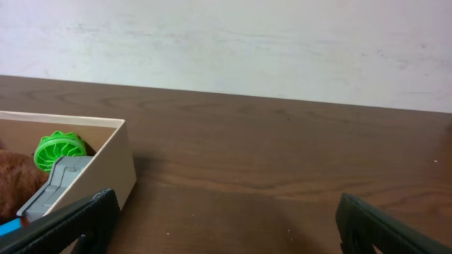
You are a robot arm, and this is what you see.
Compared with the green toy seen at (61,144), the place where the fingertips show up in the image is lower.
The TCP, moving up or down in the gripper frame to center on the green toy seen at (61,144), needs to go 2.2 inches down.
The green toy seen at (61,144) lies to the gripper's left.
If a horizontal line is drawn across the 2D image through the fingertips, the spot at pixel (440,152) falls above it.
